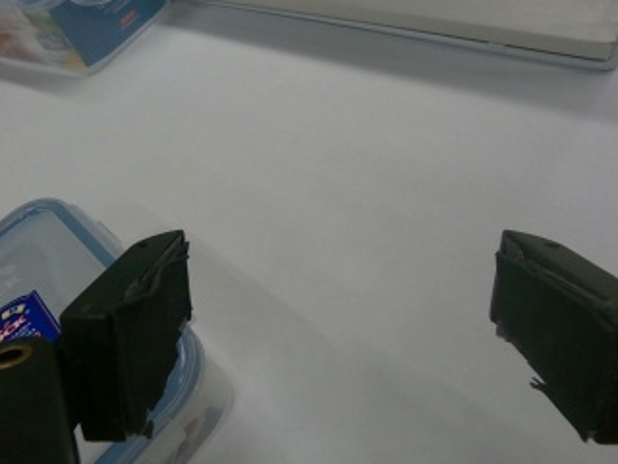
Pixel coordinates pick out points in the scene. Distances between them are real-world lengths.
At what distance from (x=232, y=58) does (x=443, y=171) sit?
0.181m

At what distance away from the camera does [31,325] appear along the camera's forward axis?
139 millimetres

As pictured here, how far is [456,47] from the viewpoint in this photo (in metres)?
0.252

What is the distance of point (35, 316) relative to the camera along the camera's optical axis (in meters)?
0.141

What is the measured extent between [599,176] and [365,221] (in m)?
0.103

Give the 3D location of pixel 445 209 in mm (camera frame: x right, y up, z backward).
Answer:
(62, 10, -190)

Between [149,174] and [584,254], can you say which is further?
[149,174]

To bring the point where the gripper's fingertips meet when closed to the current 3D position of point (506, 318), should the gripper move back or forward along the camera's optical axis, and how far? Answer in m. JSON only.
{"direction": "back", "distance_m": 0.024}

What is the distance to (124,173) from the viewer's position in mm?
255

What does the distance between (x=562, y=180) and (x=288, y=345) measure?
13.9 cm

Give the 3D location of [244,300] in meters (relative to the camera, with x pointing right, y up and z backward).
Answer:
(-0.029, -0.031, -0.187)

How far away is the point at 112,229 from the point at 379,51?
194 millimetres

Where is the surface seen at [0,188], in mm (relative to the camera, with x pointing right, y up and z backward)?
(-204, 29, -274)

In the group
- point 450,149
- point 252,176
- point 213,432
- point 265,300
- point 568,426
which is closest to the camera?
point 568,426

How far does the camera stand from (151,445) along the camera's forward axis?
0.115 metres

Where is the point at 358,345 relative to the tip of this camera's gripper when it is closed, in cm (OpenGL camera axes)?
(1.2, -3.8, -5.2)

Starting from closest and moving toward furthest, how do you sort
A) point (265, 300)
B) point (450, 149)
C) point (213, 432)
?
point (213, 432) < point (265, 300) < point (450, 149)

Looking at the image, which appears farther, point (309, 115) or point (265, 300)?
point (309, 115)

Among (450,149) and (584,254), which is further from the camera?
(450,149)

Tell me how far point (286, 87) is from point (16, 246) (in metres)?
0.174

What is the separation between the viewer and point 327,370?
16.2 centimetres

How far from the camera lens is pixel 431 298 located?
169mm

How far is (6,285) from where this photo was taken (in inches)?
6.02

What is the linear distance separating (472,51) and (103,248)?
22.6 cm

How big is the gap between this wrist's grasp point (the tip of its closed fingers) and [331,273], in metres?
0.073

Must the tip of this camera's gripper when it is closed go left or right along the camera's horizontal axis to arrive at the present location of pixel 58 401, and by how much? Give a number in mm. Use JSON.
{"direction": "left", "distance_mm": 40}

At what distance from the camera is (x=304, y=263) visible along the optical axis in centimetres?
19.1
